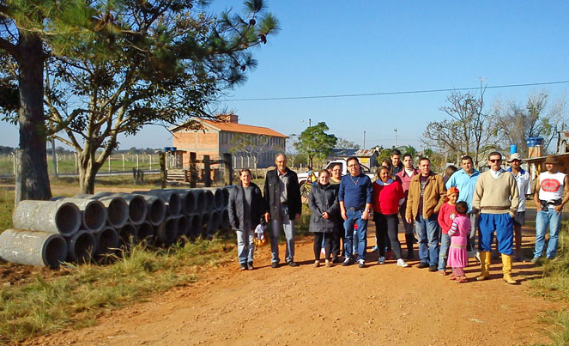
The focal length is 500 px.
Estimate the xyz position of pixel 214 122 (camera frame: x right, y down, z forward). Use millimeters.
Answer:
(-1520, -1108, 11002)

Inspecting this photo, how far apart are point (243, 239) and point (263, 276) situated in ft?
2.25

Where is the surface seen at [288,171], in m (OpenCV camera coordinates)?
(0.07, -0.03, 7.70)

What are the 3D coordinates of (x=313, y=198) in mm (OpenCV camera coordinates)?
(446, 393, 7678)

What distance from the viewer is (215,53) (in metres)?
8.92

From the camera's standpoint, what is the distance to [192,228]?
10475 millimetres

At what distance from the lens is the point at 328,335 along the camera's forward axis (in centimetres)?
471

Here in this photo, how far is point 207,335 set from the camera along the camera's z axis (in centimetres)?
481

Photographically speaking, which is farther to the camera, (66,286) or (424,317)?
(66,286)

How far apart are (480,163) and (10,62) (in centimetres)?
2513

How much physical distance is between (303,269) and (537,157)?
17470mm

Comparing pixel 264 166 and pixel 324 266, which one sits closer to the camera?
pixel 324 266

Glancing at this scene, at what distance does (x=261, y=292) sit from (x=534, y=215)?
11.9 metres

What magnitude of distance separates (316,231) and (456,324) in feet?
9.32

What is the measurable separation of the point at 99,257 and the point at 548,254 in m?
7.05

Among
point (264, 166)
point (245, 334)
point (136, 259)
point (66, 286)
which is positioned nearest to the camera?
point (245, 334)

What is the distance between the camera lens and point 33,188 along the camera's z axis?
30.8 ft

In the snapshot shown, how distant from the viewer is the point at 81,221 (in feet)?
25.9

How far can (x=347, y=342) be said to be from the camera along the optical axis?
14.8 ft

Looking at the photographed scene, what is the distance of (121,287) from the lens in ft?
21.1

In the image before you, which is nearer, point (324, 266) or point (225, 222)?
point (324, 266)

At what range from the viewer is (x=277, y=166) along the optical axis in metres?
7.69

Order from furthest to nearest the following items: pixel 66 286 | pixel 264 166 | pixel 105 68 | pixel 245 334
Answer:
pixel 264 166 → pixel 105 68 → pixel 66 286 → pixel 245 334
